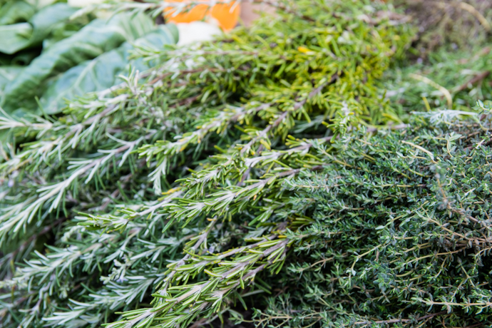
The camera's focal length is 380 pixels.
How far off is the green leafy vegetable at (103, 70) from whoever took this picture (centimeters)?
Approximately 49.2 centimeters.
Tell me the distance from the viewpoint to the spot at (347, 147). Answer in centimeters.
Around 31.6 centimeters.
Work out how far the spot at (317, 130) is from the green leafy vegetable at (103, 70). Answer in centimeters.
Approximately 29.0 centimeters.
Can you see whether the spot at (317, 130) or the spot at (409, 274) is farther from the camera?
I'd go with the spot at (317, 130).
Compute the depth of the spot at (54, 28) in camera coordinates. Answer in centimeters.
It's 55.7 centimeters away.
